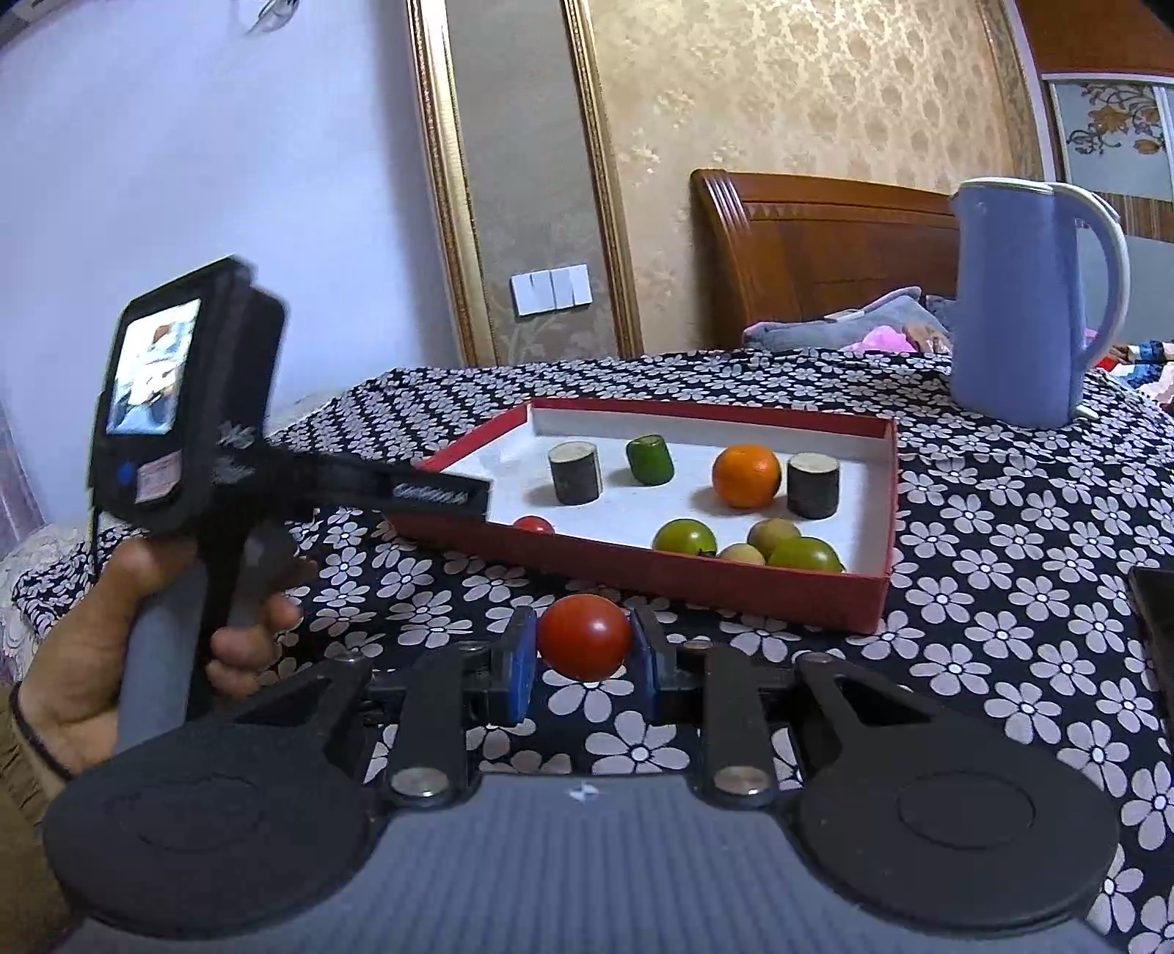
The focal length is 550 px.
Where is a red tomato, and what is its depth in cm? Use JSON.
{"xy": [585, 634], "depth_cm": 13.3}
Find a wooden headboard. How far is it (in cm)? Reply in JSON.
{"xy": [800, 246], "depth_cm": 125.1}
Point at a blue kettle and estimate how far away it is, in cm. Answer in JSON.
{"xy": [1025, 352], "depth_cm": 36.3}
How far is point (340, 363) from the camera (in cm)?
108.6
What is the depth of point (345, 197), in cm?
98.4
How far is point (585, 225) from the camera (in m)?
1.116
